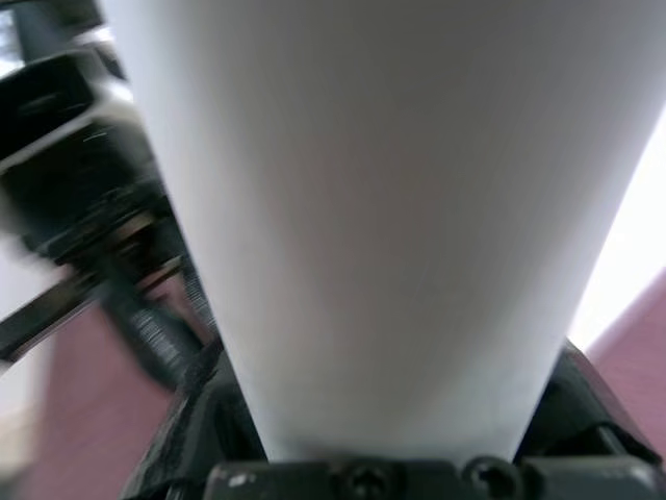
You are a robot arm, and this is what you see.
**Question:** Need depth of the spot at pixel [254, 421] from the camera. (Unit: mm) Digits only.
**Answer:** 67

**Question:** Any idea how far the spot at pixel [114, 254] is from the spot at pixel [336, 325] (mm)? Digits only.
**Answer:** 126

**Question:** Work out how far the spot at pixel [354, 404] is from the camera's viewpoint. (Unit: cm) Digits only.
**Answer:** 6.1

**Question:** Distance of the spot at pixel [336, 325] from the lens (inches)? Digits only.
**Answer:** 2.1

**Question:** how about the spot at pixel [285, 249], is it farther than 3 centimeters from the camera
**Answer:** yes

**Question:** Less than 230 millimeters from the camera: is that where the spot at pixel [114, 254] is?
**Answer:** yes

